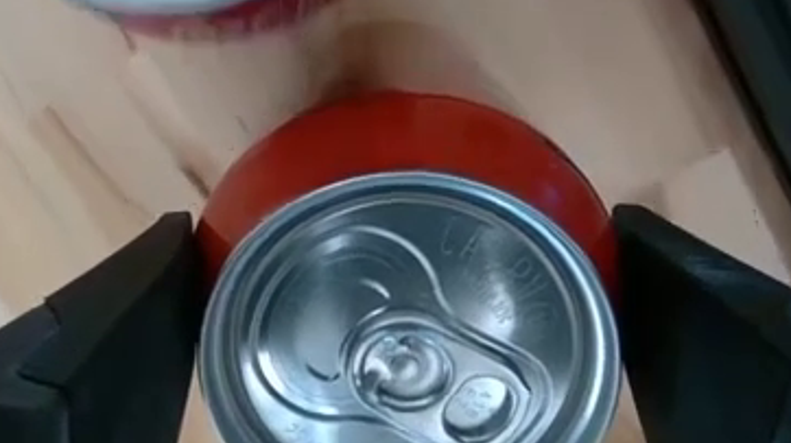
**How far must the fingertips go to be at the upright red can at x=403, y=319 (cm)? Just the number.**
2.6

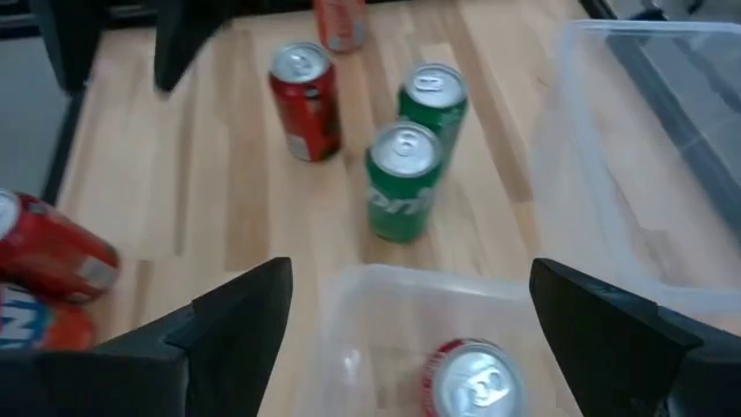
**How far must the fingertips go to be at the red can at x=469, y=377 (cm)? Just the number.**
13.7

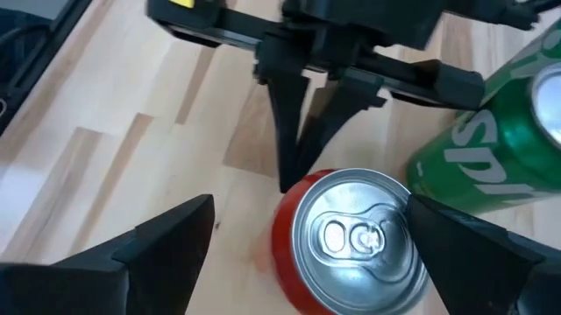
**How far must the fingertips go to be at the green can at x=503, y=139 (cm)? Just the number.**
10.6

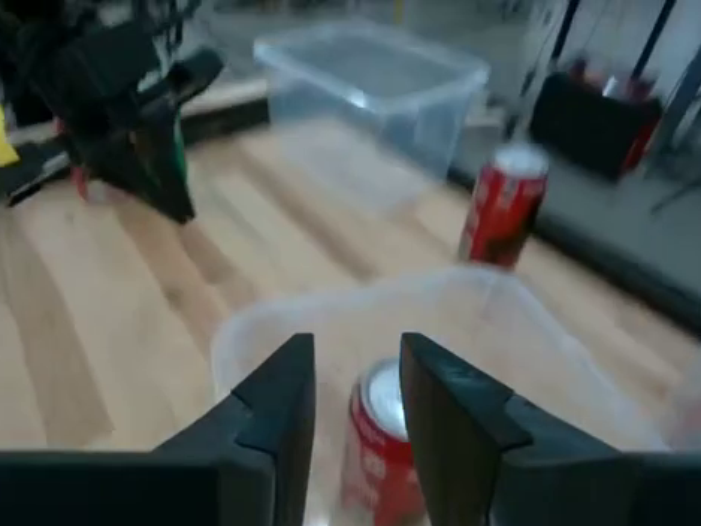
**How far must the fingertips go to be at the can at x=381, y=434 (cm)? Just the number.**
15.1

